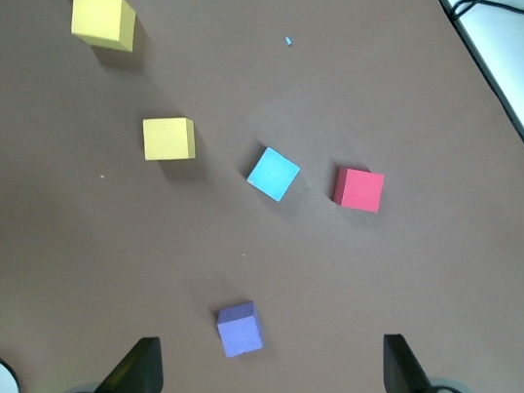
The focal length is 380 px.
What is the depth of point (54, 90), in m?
0.572
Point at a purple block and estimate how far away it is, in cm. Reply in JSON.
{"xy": [240, 329], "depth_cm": 59.4}
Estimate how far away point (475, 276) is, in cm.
68.5
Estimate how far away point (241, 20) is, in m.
0.589
